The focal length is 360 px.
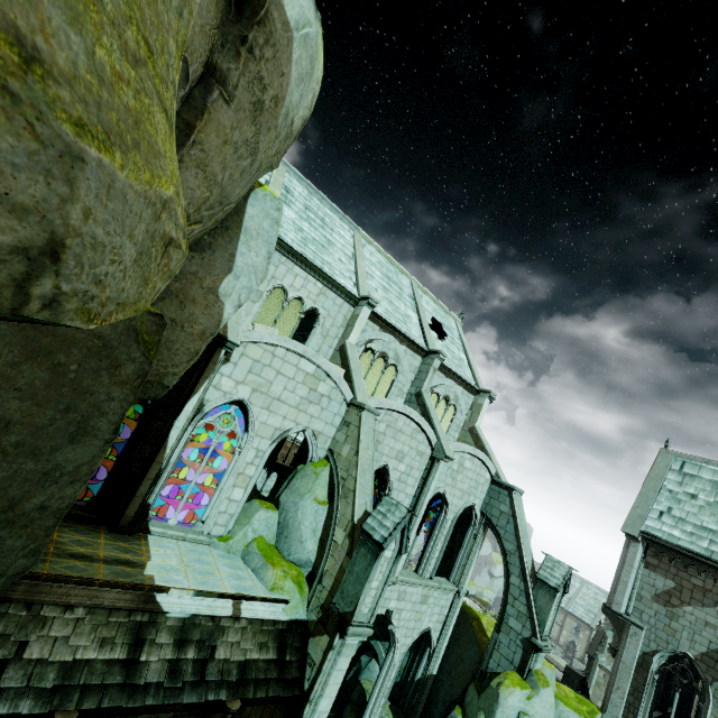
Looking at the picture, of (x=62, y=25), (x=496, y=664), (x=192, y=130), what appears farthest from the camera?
(x=496, y=664)

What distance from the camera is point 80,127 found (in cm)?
76

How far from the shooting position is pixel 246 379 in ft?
40.4

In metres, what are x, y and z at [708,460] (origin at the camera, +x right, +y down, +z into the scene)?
(19.68, 5.72, 20.22)

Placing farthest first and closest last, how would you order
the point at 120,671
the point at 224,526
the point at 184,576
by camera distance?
1. the point at 224,526
2. the point at 184,576
3. the point at 120,671

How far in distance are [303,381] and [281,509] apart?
186 inches

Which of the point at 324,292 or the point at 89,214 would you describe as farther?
the point at 324,292

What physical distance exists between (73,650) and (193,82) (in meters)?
10.8

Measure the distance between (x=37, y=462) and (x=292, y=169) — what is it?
2010 centimetres

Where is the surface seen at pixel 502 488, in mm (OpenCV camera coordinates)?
(8162, 7394, 20484)

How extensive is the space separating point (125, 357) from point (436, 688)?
77.4ft

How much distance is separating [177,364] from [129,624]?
625cm

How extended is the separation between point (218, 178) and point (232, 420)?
8499mm

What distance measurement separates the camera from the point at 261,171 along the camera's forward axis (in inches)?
295

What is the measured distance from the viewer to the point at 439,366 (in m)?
22.7

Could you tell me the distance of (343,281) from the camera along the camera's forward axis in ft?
60.4

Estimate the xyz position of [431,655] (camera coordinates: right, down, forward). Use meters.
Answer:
(3.88, 15.90, 19.23)

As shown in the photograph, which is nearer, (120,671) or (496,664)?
(120,671)

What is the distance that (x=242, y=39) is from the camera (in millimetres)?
5445

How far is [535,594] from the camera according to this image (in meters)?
17.3

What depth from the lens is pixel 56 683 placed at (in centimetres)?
705

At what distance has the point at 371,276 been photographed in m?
21.7

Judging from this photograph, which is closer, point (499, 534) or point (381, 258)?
point (499, 534)
